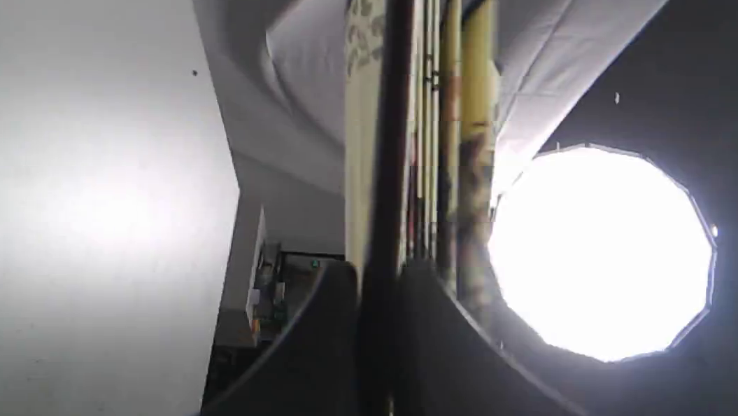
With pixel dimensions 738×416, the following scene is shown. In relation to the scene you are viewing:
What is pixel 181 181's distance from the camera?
17.29 inches

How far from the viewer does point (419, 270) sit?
0.378ft

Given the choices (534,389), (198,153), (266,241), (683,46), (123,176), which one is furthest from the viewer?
(683,46)

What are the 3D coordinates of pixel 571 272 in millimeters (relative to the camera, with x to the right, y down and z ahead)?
(837, 265, 2655)

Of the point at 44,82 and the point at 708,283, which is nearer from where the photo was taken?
the point at 44,82

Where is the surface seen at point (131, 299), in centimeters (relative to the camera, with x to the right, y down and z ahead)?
(-13.3, 5.1, 35.8)

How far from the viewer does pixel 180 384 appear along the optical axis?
511 mm

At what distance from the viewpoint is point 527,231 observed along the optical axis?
268.6cm

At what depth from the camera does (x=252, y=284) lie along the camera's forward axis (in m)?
2.130

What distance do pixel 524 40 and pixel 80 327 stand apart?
61.67 inches

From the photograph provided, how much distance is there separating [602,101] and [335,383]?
13.018 ft

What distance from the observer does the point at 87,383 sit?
1.014ft

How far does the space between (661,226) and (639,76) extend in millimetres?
1138

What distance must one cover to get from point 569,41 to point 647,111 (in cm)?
218.4

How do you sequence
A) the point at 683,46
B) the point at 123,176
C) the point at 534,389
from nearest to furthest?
the point at 534,389
the point at 123,176
the point at 683,46

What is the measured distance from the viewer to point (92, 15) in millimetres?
262

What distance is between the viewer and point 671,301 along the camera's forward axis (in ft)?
8.613

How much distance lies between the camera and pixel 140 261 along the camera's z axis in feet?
1.206

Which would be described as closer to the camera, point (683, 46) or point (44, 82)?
point (44, 82)

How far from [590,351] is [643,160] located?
0.827m

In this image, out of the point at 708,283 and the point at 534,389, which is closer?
the point at 534,389

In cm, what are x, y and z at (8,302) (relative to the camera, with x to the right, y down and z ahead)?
(-12.5, 3.3, 22.3)

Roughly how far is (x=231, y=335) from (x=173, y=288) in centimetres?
193.2
